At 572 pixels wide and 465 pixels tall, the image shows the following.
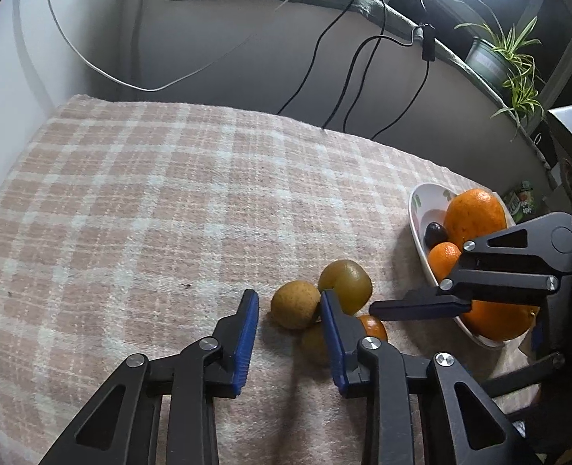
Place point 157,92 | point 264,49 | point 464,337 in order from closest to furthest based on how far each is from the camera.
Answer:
point 464,337 < point 264,49 < point 157,92

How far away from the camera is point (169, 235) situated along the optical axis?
0.450 feet

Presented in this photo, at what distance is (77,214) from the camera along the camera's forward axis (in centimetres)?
12.0

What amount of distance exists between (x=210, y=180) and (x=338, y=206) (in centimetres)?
10.4

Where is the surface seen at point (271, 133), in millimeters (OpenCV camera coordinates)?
(-15, -97, 230)

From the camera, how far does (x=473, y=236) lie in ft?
0.553

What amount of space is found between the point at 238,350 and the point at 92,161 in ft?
0.600

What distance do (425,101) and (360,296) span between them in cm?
45.3

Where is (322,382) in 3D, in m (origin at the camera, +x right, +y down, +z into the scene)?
(0.019, 0.080, 0.114)

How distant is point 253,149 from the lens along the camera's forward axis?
0.207m

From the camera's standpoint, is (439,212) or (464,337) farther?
(439,212)

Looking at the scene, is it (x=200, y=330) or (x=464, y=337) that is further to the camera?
(x=464, y=337)

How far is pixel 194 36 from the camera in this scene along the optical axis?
26.3 cm

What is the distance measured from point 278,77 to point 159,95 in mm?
203

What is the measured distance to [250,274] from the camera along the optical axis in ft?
0.464

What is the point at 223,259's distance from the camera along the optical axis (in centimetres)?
14.2

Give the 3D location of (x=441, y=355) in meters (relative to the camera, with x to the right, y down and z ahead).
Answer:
(0.052, 0.041, 0.063)

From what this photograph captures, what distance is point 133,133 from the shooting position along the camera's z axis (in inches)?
6.95

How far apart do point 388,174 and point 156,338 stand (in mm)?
271

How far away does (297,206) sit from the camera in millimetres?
186

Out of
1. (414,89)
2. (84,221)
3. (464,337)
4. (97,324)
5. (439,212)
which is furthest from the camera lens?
(414,89)

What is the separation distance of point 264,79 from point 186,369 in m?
0.399

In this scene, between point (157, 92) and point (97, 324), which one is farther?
point (157, 92)
